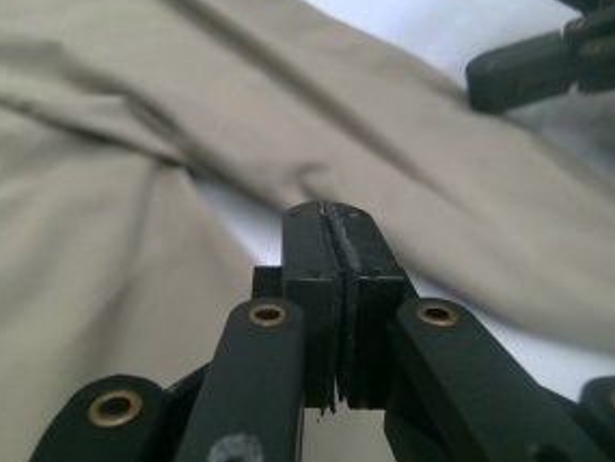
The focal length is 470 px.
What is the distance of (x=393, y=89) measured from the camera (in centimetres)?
22.1

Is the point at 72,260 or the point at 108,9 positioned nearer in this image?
the point at 72,260

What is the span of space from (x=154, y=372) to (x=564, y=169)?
0.632 feet

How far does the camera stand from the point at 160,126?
0.17 metres

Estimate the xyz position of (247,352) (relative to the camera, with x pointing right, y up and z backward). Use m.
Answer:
(-0.008, -0.017, -0.064)

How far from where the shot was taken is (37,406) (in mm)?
109

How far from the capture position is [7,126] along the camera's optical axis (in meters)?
0.15

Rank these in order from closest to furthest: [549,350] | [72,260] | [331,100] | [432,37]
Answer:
[72,260], [549,350], [331,100], [432,37]

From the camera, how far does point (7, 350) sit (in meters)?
0.11

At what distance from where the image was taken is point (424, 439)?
0.07 metres

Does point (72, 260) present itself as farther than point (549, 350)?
No

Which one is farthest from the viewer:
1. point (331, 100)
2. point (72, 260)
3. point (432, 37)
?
point (432, 37)

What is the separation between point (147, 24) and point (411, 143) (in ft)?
0.41

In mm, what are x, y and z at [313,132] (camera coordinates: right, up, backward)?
(2, 40, -190)

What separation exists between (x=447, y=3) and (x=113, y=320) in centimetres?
26.0

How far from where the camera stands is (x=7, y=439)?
0.10 meters

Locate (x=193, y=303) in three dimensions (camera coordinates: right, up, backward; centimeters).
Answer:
(-3.4, -2.1, -13.6)

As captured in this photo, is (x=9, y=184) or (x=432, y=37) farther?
(x=432, y=37)

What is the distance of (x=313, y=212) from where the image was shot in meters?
0.12

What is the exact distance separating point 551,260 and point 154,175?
149mm

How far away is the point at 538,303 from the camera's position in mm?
170

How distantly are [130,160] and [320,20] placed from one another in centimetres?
13.1

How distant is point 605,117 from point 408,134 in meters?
0.13
